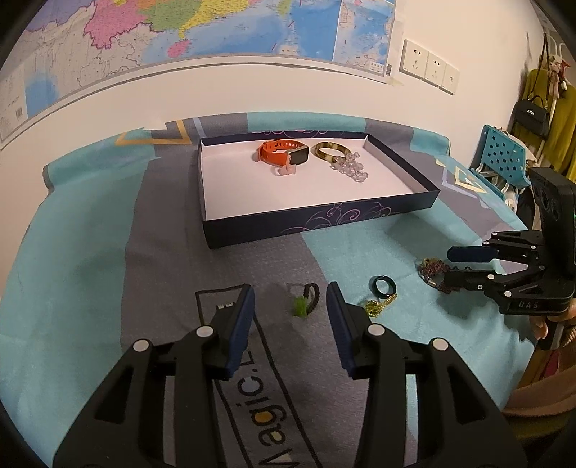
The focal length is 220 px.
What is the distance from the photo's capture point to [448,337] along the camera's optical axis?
0.138 metres

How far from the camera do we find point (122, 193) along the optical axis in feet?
0.742

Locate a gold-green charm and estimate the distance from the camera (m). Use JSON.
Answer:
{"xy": [376, 306], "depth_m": 0.155}

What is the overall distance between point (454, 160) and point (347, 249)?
545 millimetres

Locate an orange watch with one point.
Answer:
(281, 149)

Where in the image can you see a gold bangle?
(329, 151)

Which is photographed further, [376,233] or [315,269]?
[376,233]

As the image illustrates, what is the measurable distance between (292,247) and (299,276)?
30 millimetres

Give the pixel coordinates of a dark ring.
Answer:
[384,286]

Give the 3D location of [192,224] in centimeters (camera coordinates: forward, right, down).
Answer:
(20.2, -9.5, -0.8)

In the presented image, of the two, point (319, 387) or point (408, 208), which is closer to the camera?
point (319, 387)

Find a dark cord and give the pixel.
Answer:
(304, 302)

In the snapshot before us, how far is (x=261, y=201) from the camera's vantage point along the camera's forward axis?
0.236 meters

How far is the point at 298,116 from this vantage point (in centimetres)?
37.6

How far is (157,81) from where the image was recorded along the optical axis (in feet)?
0.829

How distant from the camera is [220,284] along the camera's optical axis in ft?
0.529

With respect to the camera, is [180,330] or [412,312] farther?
[412,312]

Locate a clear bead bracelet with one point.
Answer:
(351, 167)

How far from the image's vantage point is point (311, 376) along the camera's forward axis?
11.9 centimetres

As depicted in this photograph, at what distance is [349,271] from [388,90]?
45.3 centimetres

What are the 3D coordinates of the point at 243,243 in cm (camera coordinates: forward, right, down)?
(19.3, -4.1, 1.0)

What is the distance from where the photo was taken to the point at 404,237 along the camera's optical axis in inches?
8.74

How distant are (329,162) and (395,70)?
1.049ft
